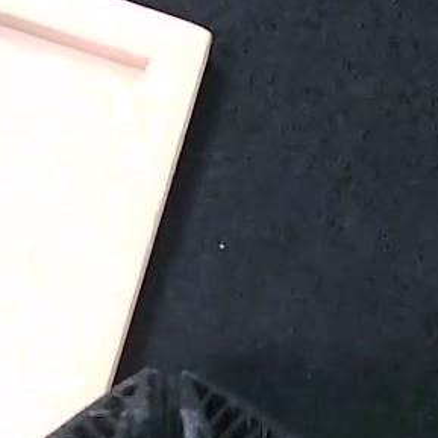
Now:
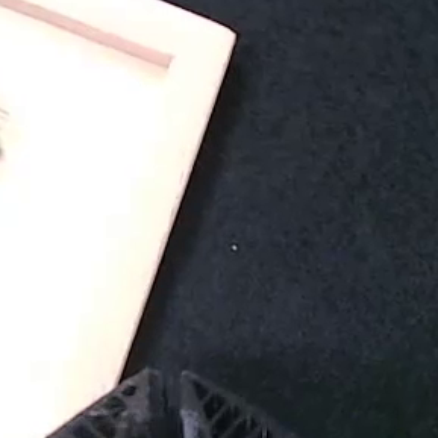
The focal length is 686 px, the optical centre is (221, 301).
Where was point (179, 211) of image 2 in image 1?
[164, 212]
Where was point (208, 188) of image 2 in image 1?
[191, 188]
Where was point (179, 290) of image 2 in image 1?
[167, 291]
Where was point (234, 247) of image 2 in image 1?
[221, 246]
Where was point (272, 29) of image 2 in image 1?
[248, 25]
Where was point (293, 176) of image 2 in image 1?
[276, 171]
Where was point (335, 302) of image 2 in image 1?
[325, 295]
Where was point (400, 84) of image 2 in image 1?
[381, 72]
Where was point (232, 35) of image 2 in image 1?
[208, 34]
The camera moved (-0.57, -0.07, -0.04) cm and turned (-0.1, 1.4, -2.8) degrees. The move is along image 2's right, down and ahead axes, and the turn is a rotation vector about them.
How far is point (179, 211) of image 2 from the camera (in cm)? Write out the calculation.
Same point in image 1: (164, 212)
Lens distortion: small
With the camera's turn undone = (164, 212) rotated by (0.1, -1.4, 2.8) degrees = (152, 207)
Shift in x = 152 - 179 = -27 px
Pixels from centre = 152 - 221 = -69 px
Depth = (focal length * move right - pixels from centre * move ahead) / shift = (686 * (-0.57) - (-69) * (-0.04)) / (-27) = (-391.02 - 2.76) / (-27) = -393.78 / (-27) = 14.6 cm
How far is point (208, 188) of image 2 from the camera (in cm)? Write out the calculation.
Same point in image 1: (191, 188)
Lens distortion: small
With the camera's turn undone = (191, 188) rotated by (0.1, -1.4, 2.8) degrees = (180, 185)
Shift in x = 180 - 208 = -28 px
Pixels from centre = 180 - 221 = -41 px
Depth = (focal length * move right - pixels from centre * move ahead) / shift = (686 * (-0.57) - (-41) * (-0.04)) / (-28) = (-391.02 - 1.64) / (-28) = -392.66 / (-28) = 14.0 cm
